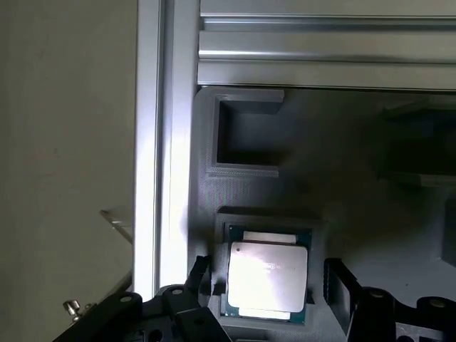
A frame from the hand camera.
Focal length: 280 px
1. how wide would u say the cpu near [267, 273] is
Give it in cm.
4.2 centimetres, roughly.
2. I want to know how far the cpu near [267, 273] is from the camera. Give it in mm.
Approximately 147 millimetres.
